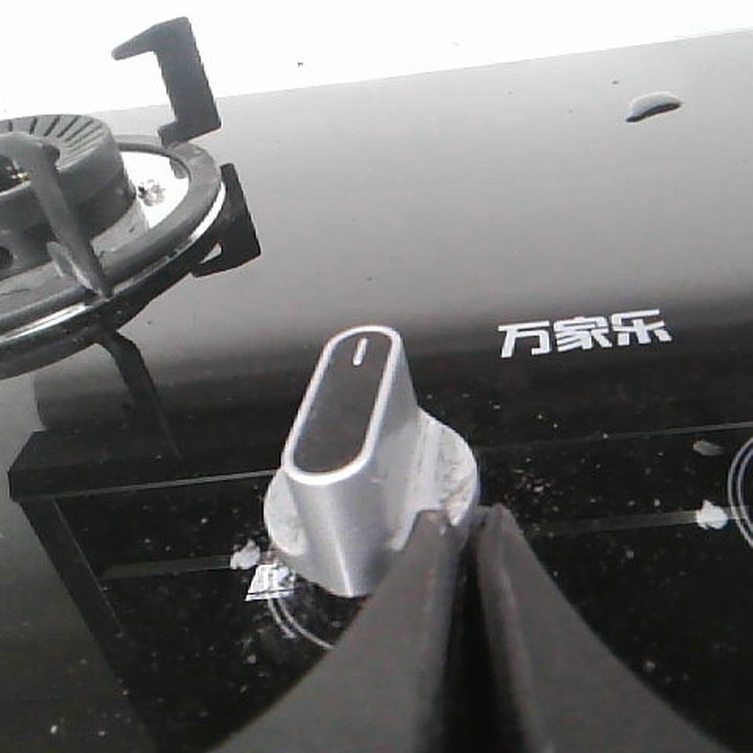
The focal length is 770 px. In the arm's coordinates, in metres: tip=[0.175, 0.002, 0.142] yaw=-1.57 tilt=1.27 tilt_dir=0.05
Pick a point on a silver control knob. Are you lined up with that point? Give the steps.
Silver control knob: pixel (363, 455)
Going straight down, the gripper lands at: (485, 692)
Offset right in the picture ≈ -0.016 m
Offset up in the picture ≈ 0.019 m
Picture right, in the arm's axes = (cos(yaw), sin(yaw)) = (cos(-1.57), sin(-1.57)) = (0.001, -1.000)
Picture up, in the arm's axes = (-sin(yaw), cos(yaw)) = (1.000, 0.001)
Move = offset right × picture right + offset up × picture up = -0.016 × (0.001, -1.000) + 0.019 × (1.000, 0.001) = (0.019, 0.016) m
Goal = tip + move = (0.175, 0.002) + (0.019, 0.016) = (0.194, 0.018) m
Length of the move = √(0.019² + 0.016²) = 0.025 m
Lined up (within 0.02 m)? 0.025 ≥ 0.02, so no
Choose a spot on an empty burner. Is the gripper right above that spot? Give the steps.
Empty burner: pixel (57, 206)
Going straight down, the gripper lands at: (485, 692)
Offset right in the picture ≈ -0.131 m
Offset up in the picture ≈ 0.152 m
Picture right, in the arm's axes = (cos(yaw), sin(yaw)) = (cos(-1.57), sin(-1.57)) = (0.001, -1.000)
Picture up, in the arm's axes = (-sin(yaw), cos(yaw)) = (1.000, 0.001)
Move = offset right × picture right + offset up × picture up = -0.131 × (0.001, -1.000) + 0.152 × (1.000, 0.001) = (0.152, 0.131) m
Goal = tip + move = (0.175, 0.002) + (0.152, 0.131) = (0.327, 0.133) m
Length of the move = √(0.152² + 0.131²) = 0.201 m
Lined up (within 0.02 m)? 0.201 ≥ 0.02, so no
